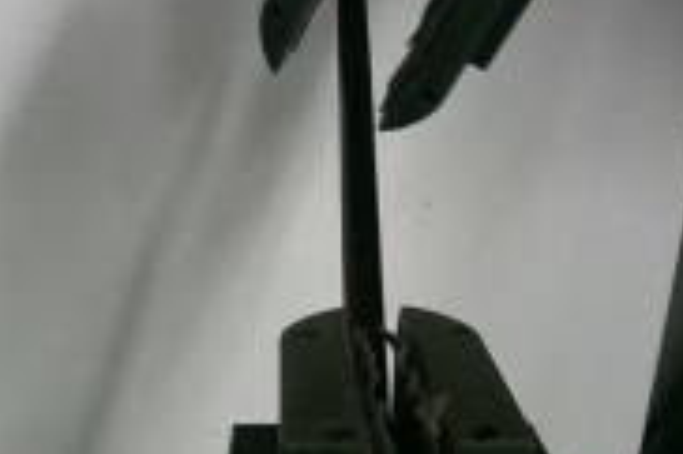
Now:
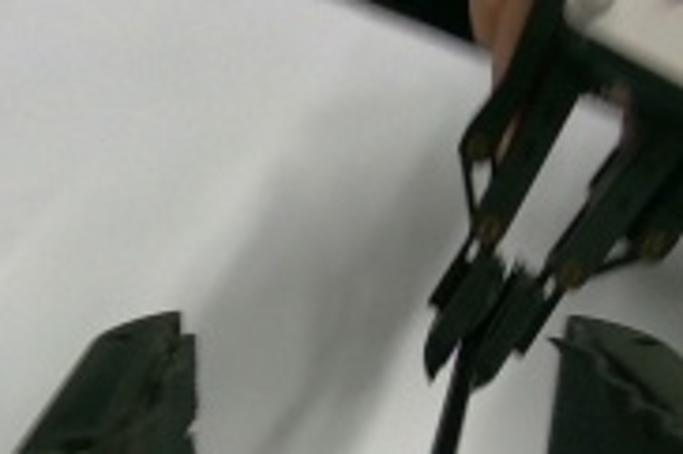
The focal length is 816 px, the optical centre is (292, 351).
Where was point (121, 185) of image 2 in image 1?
out of view
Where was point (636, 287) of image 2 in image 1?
out of view
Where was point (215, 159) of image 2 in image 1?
out of view
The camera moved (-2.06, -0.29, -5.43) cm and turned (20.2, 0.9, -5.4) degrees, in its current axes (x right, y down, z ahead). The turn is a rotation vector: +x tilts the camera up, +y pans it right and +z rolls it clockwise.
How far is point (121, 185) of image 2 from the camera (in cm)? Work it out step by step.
In image 1: out of view, so can't triangulate
Depth: about 37.2 cm
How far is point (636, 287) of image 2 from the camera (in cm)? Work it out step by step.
In image 1: out of view, so can't triangulate
Depth: about 40.5 cm
